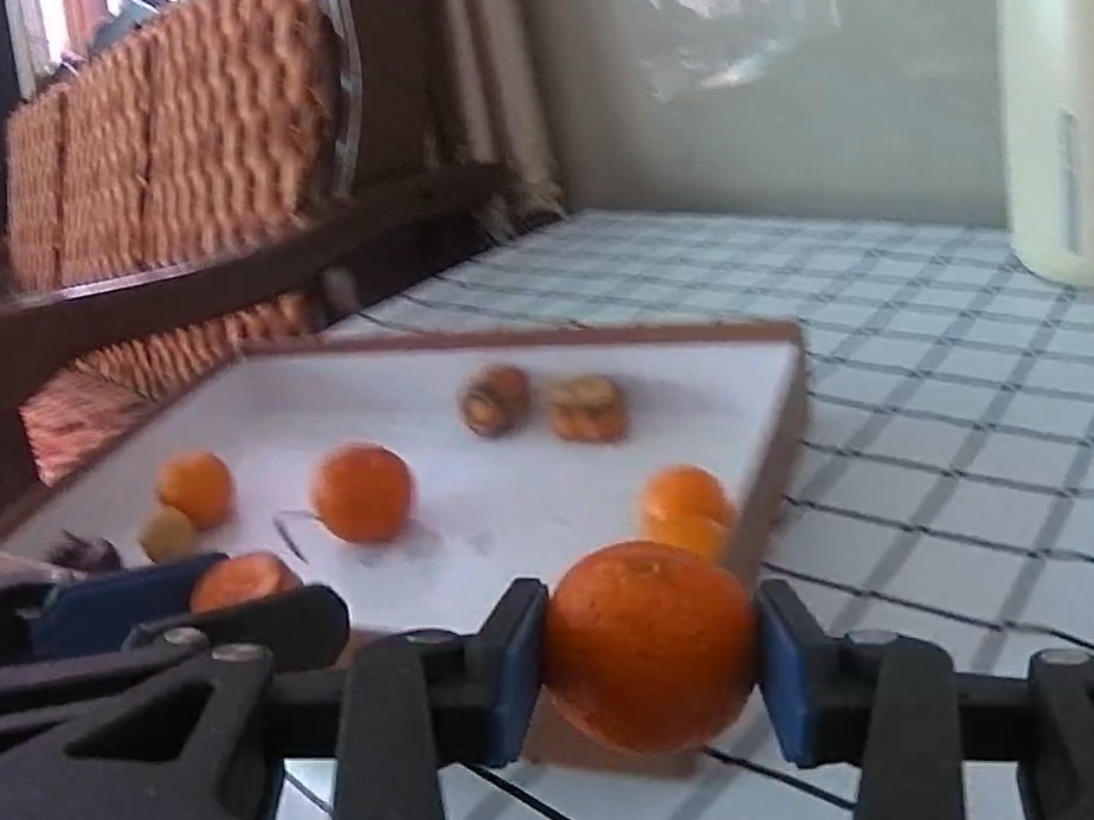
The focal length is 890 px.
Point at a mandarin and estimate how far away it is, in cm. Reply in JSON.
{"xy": [649, 641], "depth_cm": 11.9}
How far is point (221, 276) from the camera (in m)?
0.612
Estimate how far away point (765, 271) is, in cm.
58.8
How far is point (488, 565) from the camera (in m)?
0.327
